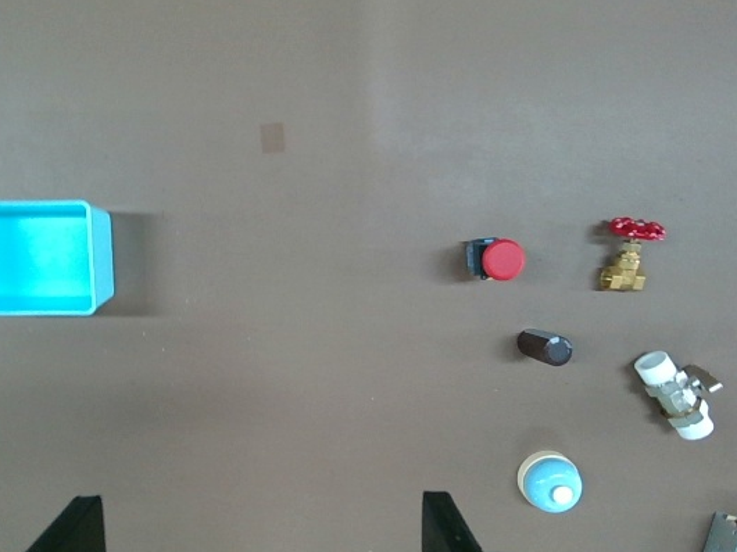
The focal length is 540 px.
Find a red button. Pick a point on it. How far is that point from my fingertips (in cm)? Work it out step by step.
Where the fingertips would meet: pixel (266, 506), depth: about 16.4 cm
Red button: pixel (504, 258), depth: about 49.6 cm
Ahead = object depth - fingertip depth = 49.6 - 16.4 = 33.2 cm
Right of the fingertips: about 19.9 cm
Down from the fingertips: about -10.3 cm
Total distance = sqrt(ahead^2 + right^2 + down^2) = sqrt(33.2^2 + 19.9^2 + (-10.3)^2) = 40.1 cm
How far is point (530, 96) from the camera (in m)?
0.546
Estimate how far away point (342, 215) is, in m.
0.568
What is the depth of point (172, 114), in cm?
55.7
